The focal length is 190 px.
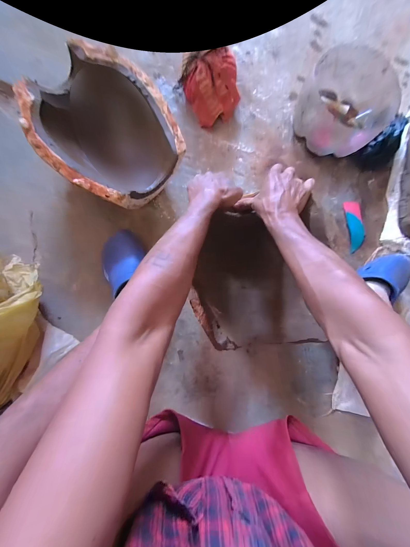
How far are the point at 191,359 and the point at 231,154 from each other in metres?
0.604

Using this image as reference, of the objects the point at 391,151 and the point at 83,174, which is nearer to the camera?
the point at 83,174

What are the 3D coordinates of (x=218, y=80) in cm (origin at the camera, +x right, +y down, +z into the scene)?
(3.4, -50.4, 50.6)

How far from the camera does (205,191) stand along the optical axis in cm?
33.0

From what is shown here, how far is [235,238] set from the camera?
1.656 feet

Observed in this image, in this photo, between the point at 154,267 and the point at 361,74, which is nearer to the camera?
the point at 154,267

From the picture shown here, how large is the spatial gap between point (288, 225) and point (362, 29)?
0.894 meters

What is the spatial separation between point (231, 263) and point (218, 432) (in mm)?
390

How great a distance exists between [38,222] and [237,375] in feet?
2.224

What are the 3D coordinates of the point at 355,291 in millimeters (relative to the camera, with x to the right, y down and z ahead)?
(186, 22, 238)

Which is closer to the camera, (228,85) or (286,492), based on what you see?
(286,492)

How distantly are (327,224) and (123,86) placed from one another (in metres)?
0.639

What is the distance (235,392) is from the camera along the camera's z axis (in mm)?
508

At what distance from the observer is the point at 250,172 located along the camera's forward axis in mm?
586

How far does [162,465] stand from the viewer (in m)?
0.292

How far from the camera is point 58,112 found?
1.517 feet

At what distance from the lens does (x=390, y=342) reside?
0.650ft

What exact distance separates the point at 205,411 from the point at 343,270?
1.520ft

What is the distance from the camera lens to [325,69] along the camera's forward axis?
1.776 ft

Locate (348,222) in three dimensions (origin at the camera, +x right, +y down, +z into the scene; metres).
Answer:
(0.436, -0.156, 0.588)

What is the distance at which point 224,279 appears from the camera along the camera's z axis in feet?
1.682

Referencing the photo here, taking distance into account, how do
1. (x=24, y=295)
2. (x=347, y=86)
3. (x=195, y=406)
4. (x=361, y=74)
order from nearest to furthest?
1. (x=24, y=295)
2. (x=195, y=406)
3. (x=361, y=74)
4. (x=347, y=86)

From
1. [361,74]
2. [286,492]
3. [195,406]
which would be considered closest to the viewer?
[286,492]
